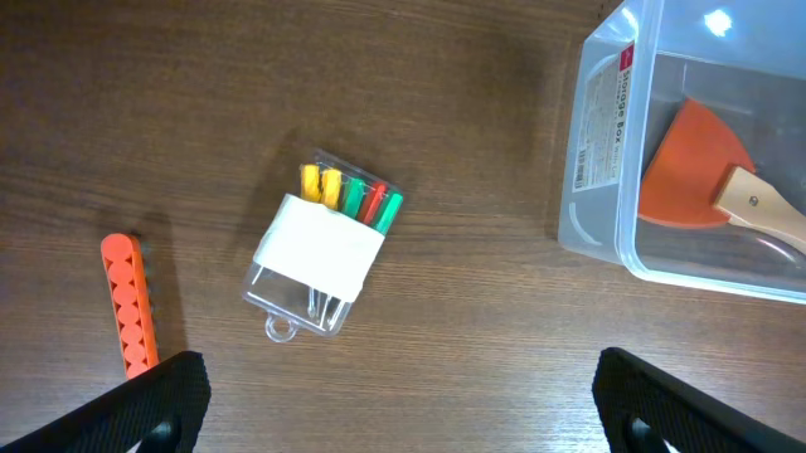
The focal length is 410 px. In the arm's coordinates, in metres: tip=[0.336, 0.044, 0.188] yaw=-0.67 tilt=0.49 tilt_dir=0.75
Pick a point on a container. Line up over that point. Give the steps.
Container: pixel (325, 234)
Where the gripper would land: (379, 281)
Error right in the picture ~ -0.036 m
Error up in the picture ~ 0.033 m
Picture right, in the arm's axes = (cos(yaw), sin(yaw)) = (cos(-0.67), sin(-0.67)) = (0.784, -0.621)
Picture up, in the arm's axes = (-sin(yaw), cos(yaw)) = (0.621, 0.784)
Move = error right * picture right + error up * picture up = -0.036 * (0.784, -0.621) + 0.033 * (0.621, 0.784) = (-0.008, 0.048) m
Goal = tip + move = (0.336, 0.044) + (-0.008, 0.048) = (0.328, 0.092) m
Distance to move = sqrt((-0.008)**2 + 0.048**2) = 0.049 m
Lined up to begin with (within 0.02 m)? 0.049 >= 0.02, so no
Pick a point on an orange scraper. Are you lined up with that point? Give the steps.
Orange scraper: pixel (703, 193)
Where the gripper would land: (379, 281)
Error right in the picture ~ 0.243 m
Error up in the picture ~ 0.069 m
Picture right, in the arm's axes = (cos(yaw), sin(yaw)) = (cos(-0.67), sin(-0.67)) = (0.784, -0.621)
Picture up, in the arm's axes = (-sin(yaw), cos(yaw)) = (0.621, 0.784)
Move = error right * picture right + error up * picture up = 0.243 * (0.784, -0.621) + 0.069 * (0.621, 0.784) = (0.233, -0.097) m
Goal = tip + move = (0.336, 0.044) + (0.233, -0.097) = (0.569, -0.053) m
Distance to move = sqrt(0.233**2 + (-0.097)**2) = 0.252 m
Lined up (within 0.02 m)? 0.252 >= 0.02, so no
